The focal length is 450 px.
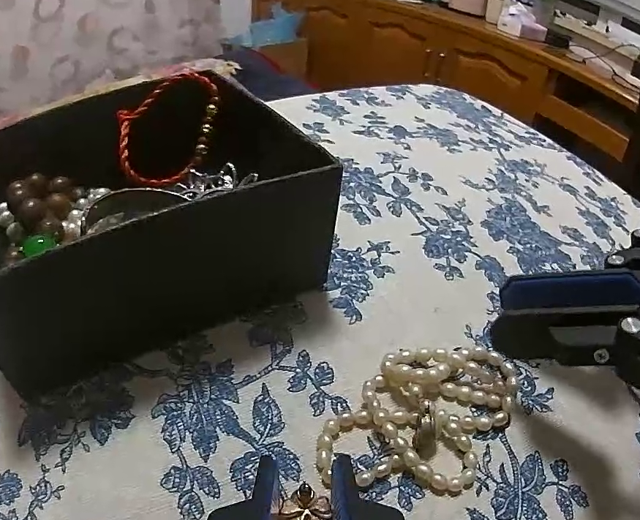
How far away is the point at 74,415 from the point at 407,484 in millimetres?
113

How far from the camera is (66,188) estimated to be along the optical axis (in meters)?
0.20

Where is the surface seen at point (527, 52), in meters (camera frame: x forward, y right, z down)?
(1.116, 0.591, -0.635)

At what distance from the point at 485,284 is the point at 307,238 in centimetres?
9.0

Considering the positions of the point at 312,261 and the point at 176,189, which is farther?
the point at 176,189

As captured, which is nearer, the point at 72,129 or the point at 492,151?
the point at 72,129

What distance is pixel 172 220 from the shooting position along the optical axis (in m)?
0.12

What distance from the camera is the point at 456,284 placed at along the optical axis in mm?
196

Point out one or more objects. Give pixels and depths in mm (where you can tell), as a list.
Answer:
- wooden dresser (453,51): 1314 mm
- pearl necklace (424,417)
- small gold flower brooch (303,510): 113 mm
- black box (146,270): 129 mm

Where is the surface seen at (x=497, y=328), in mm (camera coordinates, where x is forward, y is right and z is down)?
(142, 59, 21)

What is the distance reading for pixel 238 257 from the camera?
148 millimetres

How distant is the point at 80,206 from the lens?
0.20m

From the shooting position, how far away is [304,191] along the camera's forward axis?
146mm

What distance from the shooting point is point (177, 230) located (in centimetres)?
12.7

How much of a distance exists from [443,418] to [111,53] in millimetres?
2117

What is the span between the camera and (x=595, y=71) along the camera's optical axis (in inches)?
43.27

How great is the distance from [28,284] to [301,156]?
105mm

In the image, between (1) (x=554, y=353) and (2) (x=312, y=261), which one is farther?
(2) (x=312, y=261)
